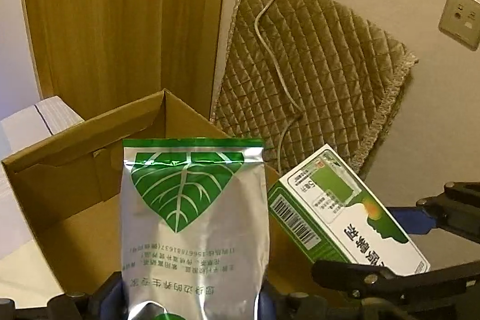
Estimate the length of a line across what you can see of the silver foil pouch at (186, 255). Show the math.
Real size: about 6.1 cm
Endpoints: (121, 257), (268, 253)
Size in the image = sqrt((268 - 121)^2 + (257 - 253)^2) = 147 px
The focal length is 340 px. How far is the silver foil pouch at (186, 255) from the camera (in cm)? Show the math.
Depth = focal length * real size / size in the image = 340 * 6.1 / 147 = 14.1 cm
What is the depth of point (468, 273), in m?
0.114
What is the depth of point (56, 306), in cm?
9.3
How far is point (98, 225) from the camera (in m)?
0.419
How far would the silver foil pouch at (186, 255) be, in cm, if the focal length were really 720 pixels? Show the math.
Depth = focal length * real size / size in the image = 720 * 6.1 / 147 = 29.9 cm
